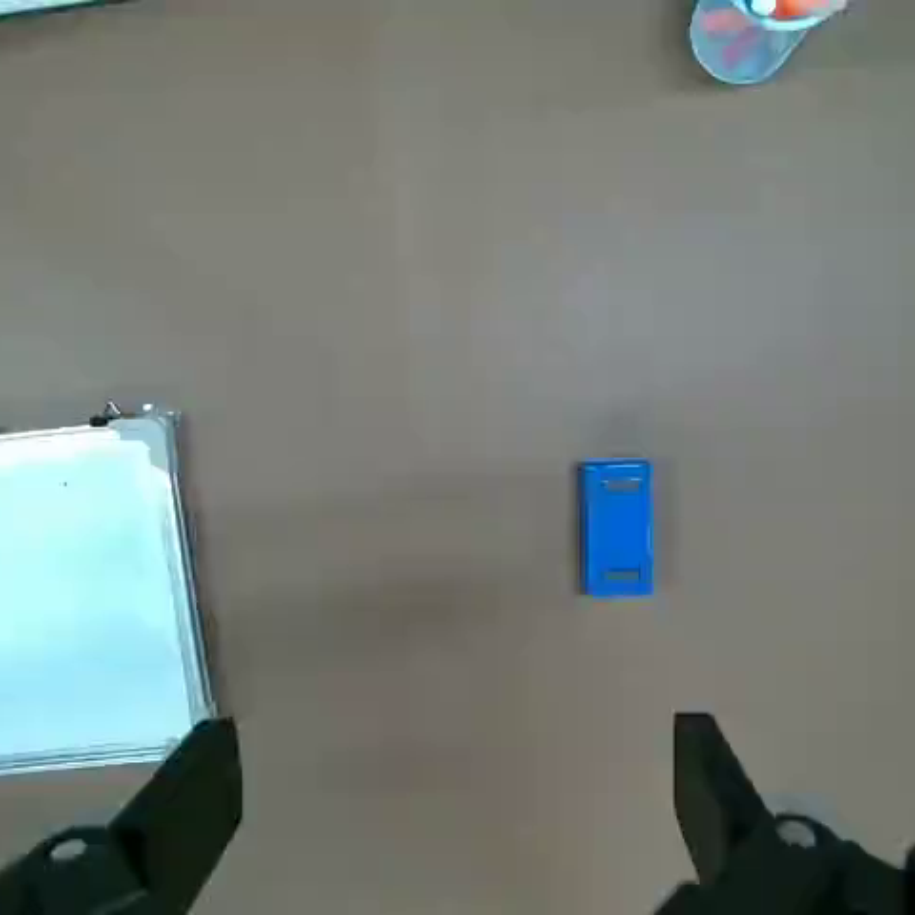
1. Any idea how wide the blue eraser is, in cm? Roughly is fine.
about 5 centimetres
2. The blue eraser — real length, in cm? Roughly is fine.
about 11 centimetres
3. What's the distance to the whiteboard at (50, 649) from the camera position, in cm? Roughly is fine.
about 63 centimetres
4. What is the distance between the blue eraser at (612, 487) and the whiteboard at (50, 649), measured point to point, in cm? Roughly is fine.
about 50 centimetres
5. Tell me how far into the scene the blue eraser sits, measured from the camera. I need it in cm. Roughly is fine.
about 58 centimetres
